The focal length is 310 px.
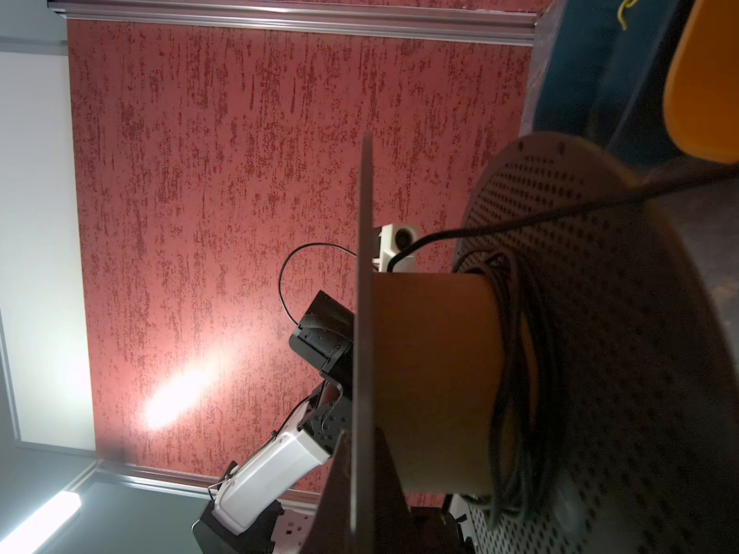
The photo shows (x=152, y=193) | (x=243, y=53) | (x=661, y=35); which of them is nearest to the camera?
(x=661, y=35)

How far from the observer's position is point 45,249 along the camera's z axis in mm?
709

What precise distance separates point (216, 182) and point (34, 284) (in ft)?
1.76

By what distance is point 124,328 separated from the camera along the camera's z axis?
2.399 feet

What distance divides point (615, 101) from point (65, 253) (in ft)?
3.46

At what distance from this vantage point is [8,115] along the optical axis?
2.134 ft

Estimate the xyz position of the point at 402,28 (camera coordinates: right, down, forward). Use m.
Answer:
(0.060, -0.444, 0.586)

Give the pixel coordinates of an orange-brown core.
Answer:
(437,375)

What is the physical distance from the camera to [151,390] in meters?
0.76

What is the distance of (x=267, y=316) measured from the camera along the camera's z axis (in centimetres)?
71.6

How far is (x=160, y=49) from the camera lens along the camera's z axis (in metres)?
0.61

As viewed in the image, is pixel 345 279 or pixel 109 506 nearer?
pixel 345 279

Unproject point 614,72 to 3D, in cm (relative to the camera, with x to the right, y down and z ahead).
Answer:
(25.3, -19.8, 32.8)

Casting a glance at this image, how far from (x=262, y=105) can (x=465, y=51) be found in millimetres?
419

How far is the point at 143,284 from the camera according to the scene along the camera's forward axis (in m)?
0.71

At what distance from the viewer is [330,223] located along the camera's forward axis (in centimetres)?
67.4

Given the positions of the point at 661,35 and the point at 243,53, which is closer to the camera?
the point at 661,35

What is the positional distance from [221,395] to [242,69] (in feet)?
2.27
